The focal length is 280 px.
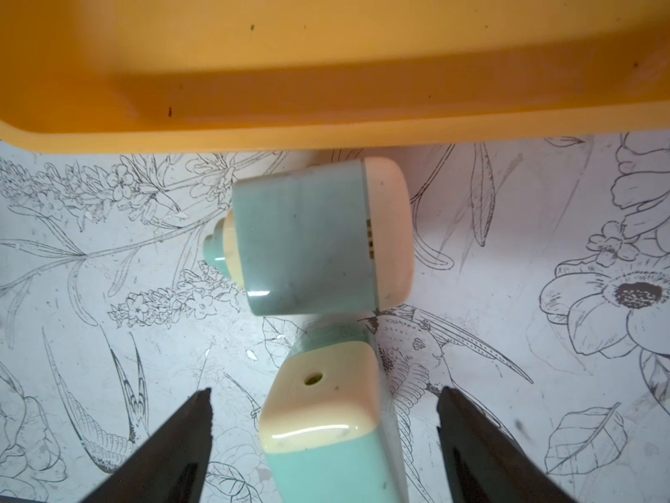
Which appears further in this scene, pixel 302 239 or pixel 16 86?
pixel 16 86

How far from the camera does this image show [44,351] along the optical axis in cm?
22.1

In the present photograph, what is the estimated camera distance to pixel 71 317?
0.213 meters

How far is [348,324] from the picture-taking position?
190mm

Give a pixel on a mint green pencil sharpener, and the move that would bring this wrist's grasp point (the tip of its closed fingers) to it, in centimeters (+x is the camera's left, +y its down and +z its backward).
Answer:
(320, 418), offset (0.3, 1.2, -1.6)

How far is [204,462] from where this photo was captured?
9.1cm

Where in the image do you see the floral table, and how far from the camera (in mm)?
(539, 219), 167 mm

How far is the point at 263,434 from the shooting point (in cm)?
11.5

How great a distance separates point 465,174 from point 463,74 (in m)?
0.049

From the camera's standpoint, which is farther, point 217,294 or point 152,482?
point 217,294

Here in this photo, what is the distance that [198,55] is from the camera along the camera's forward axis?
169 mm

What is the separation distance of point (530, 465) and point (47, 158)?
303mm

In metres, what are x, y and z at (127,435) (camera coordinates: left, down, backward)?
(0.169, 0.139, -0.225)

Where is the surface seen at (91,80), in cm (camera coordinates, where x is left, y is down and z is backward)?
(14.9, -9.7, -16.5)

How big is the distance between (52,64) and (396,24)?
189 mm

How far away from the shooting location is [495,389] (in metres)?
0.186

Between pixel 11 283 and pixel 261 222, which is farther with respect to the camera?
pixel 11 283

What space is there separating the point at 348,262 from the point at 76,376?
261 mm

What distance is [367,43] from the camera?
158 millimetres

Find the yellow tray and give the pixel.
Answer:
[320,131]
